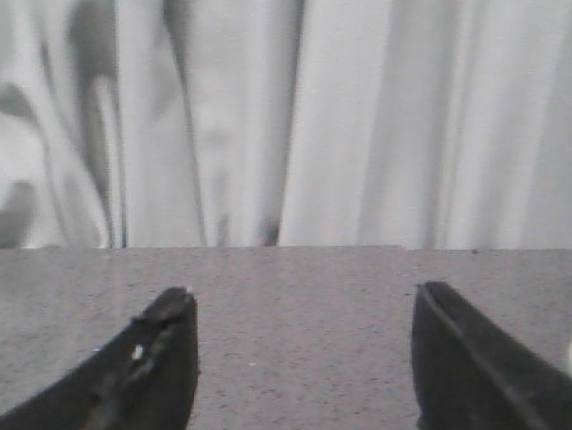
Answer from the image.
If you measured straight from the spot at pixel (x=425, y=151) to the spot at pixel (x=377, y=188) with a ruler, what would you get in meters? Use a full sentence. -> The spot at pixel (x=425, y=151) and the spot at pixel (x=377, y=188) sit about 0.062 metres from each other.
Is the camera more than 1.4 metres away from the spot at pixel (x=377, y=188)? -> no
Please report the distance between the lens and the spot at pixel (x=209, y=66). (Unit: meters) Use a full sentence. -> Along the camera's viewing axis, the spot at pixel (x=209, y=66) is 0.607 metres out.
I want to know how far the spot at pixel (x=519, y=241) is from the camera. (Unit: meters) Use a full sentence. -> The spot at pixel (x=519, y=241) lies at roughly 0.660 metres from the camera.
